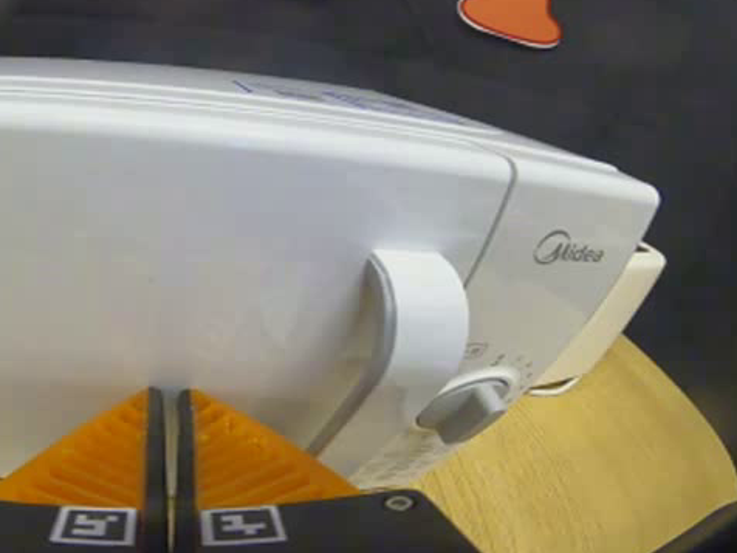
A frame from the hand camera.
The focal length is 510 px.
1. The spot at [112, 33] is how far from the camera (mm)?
478 mm
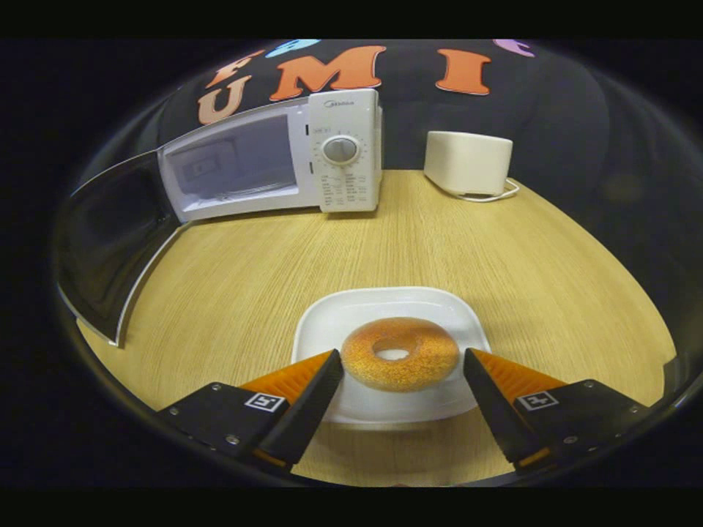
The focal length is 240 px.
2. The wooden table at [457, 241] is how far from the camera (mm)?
262 mm
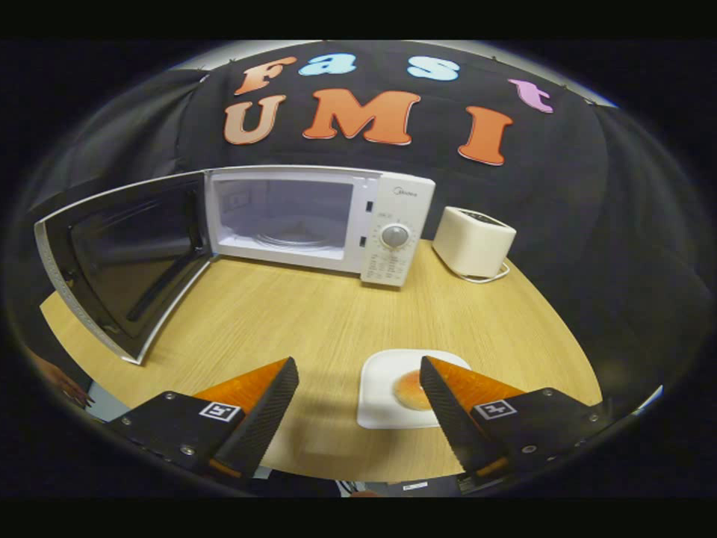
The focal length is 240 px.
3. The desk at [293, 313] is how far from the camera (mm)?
357 mm
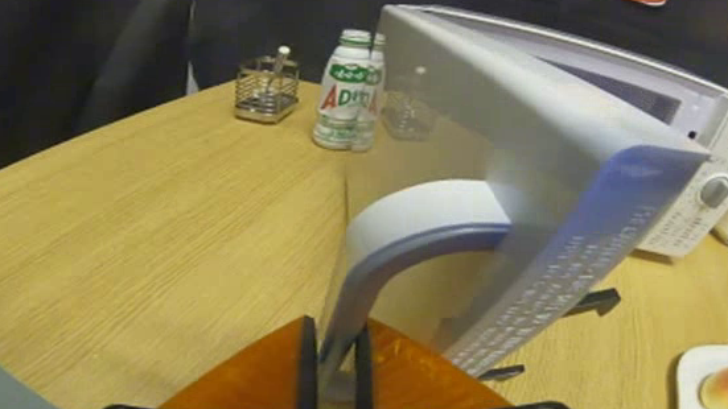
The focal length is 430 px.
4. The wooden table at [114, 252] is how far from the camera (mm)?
335 mm
